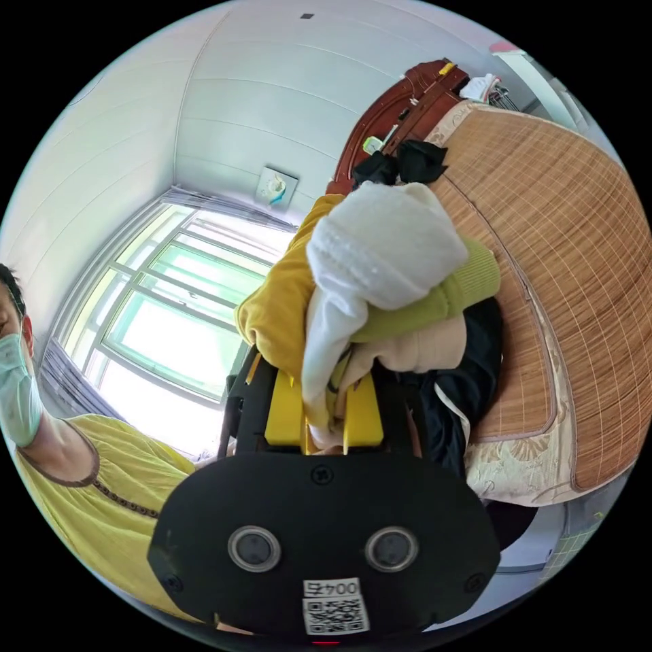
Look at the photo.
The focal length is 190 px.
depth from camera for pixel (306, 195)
~164 centimeters
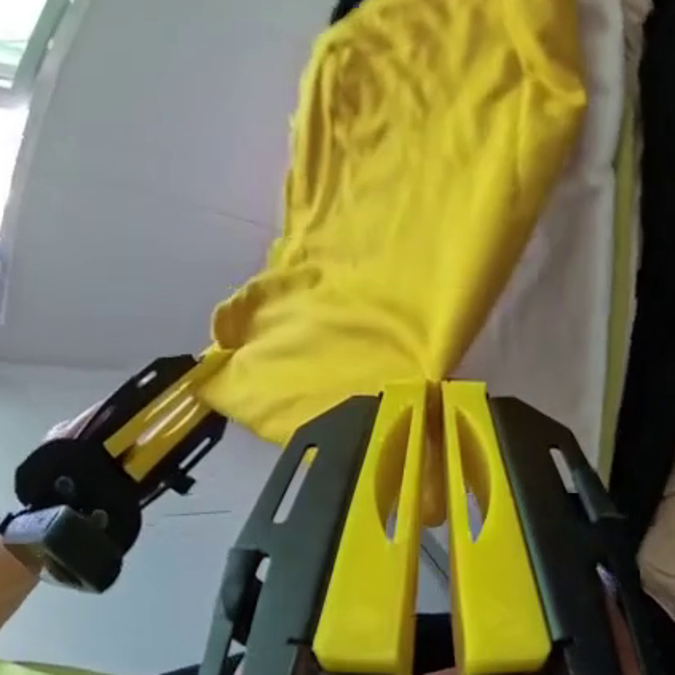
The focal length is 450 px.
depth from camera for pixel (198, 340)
~131 centimeters
